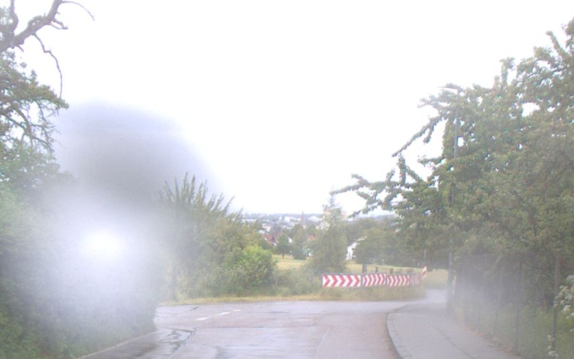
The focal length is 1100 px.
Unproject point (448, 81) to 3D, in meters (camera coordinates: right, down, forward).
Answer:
(4.59, -2.63, 31.72)

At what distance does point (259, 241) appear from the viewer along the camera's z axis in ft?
202

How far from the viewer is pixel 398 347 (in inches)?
718

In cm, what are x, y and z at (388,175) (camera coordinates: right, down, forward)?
(307, -10, 3376)

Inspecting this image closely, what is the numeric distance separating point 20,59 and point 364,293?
33.8m

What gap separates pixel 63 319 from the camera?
15.1 metres

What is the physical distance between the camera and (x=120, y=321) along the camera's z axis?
20.2m

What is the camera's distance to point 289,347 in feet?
63.4

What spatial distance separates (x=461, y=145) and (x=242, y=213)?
3862cm

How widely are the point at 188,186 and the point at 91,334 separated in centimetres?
5232

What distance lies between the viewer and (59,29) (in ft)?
64.9

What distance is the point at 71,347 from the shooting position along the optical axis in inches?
629

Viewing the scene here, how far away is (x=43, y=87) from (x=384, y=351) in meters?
7.72

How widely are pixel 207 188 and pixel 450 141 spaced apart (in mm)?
37815

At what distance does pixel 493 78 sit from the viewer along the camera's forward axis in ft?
114

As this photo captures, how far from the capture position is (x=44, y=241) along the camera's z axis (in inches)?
529

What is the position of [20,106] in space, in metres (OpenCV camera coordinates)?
(-4.91, -1.28, 20.27)
